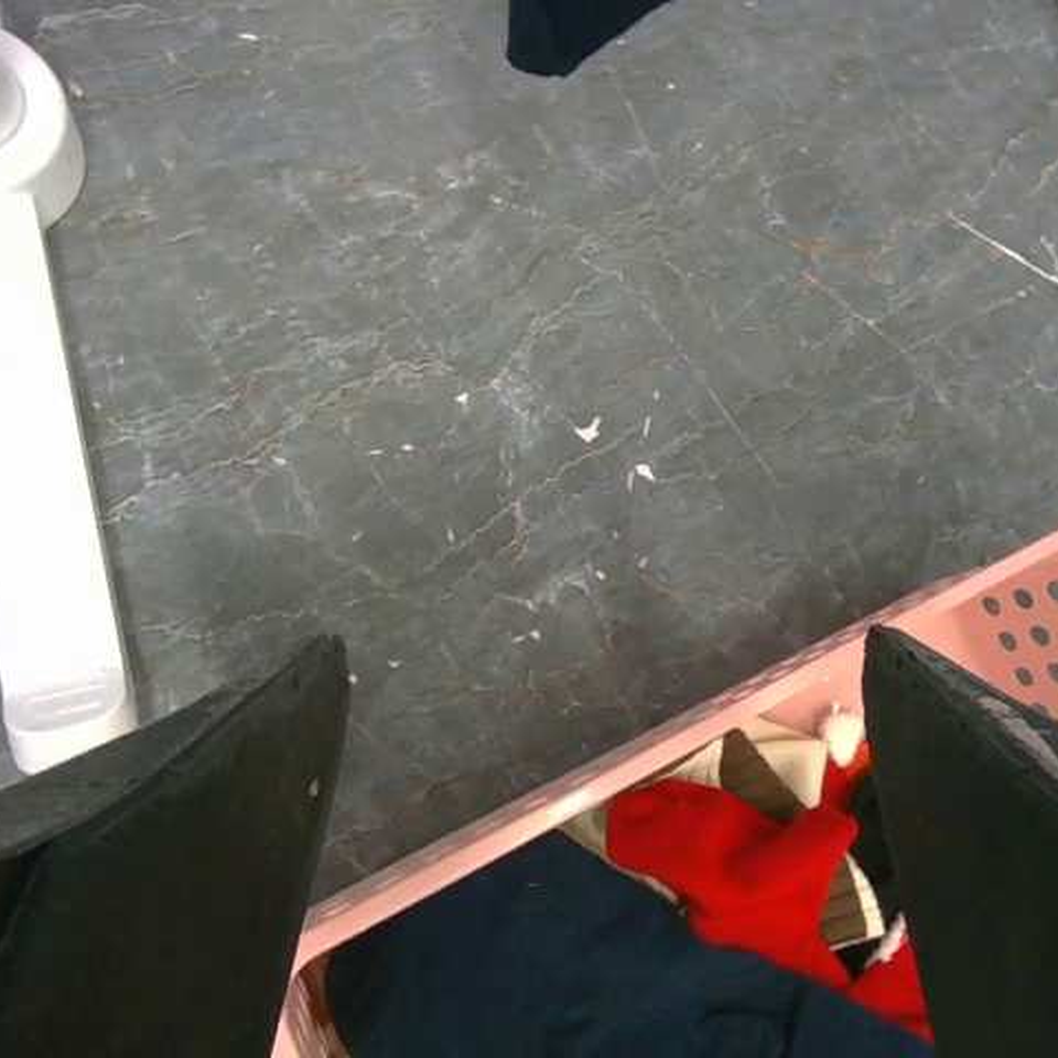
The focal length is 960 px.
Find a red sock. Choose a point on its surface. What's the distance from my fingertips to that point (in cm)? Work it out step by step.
Where the fingertips would meet: at (602, 651), depth ≈ 14.9 cm
Red sock: at (746, 869), depth ≈ 27.2 cm
Ahead = object depth − fingertip depth = 27.2 − 14.9 = 12.3 cm
Right of the fingertips ≈ 3.9 cm
Down from the fingertips ≈ 7.8 cm
Distance = √(ahead² + right² + down²) = √(12.3² + 3.9² + 7.8²) = 15.1 cm
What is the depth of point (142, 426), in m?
0.288
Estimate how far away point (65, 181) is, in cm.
28.3
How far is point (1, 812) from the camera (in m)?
0.082
